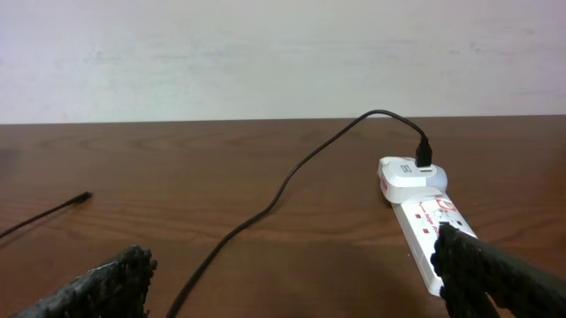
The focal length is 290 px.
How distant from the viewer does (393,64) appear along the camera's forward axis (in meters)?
0.541

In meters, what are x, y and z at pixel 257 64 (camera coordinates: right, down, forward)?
(-0.044, -0.180, 0.557)

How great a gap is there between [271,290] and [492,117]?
56.9cm

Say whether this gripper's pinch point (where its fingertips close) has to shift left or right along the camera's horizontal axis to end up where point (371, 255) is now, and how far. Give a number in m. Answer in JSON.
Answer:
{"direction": "right", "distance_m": 0.095}

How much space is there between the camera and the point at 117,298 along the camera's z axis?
79 millimetres

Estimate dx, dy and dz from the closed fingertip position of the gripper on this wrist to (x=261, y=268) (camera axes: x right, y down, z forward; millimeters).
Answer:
(-19, 78, 197)

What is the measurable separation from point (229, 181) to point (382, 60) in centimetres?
36.3

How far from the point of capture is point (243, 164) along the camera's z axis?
466mm

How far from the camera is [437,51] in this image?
52.3cm

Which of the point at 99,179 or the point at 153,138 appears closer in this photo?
the point at 99,179

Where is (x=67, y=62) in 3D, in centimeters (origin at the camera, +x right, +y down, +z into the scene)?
(-43.5, -19.5, 58.1)

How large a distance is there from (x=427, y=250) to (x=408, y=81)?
38.8cm

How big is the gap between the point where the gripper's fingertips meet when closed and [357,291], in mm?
203

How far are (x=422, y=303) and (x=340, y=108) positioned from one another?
412mm

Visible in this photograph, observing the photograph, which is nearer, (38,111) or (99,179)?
(99,179)

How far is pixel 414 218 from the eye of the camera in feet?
0.993

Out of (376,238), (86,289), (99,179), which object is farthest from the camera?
(99,179)

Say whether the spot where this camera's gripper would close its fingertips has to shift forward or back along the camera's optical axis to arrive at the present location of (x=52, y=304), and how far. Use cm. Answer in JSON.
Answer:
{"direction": "back", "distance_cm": 3.2}

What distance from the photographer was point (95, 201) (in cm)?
40.0

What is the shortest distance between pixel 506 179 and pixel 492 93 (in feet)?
0.816

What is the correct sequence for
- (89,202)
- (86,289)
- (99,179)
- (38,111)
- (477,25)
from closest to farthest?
(86,289)
(89,202)
(99,179)
(477,25)
(38,111)

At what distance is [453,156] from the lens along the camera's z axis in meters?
0.451

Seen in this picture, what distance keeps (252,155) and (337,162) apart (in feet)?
0.464

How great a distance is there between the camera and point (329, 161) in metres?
0.461

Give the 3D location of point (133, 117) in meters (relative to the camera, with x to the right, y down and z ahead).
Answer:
(-0.326, -0.089, 0.636)

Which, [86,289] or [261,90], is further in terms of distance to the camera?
[261,90]

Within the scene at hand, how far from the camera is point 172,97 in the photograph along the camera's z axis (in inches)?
23.79
